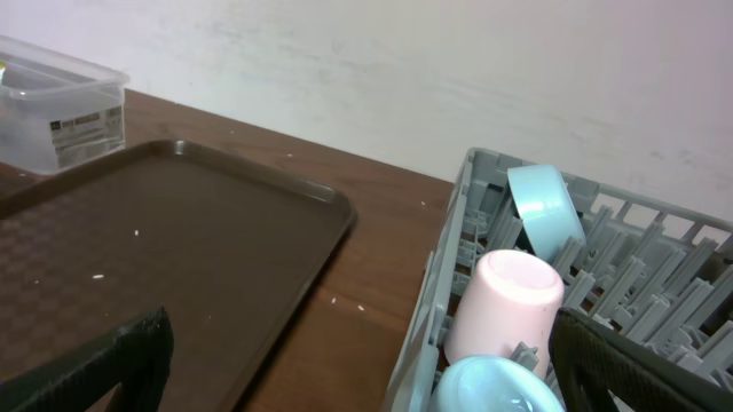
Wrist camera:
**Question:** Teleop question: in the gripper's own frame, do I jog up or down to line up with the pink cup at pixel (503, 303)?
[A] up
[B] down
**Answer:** B

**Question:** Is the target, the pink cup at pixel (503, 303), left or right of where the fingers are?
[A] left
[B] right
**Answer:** B

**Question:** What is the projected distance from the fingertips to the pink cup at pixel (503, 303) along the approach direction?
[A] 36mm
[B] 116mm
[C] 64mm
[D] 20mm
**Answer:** B

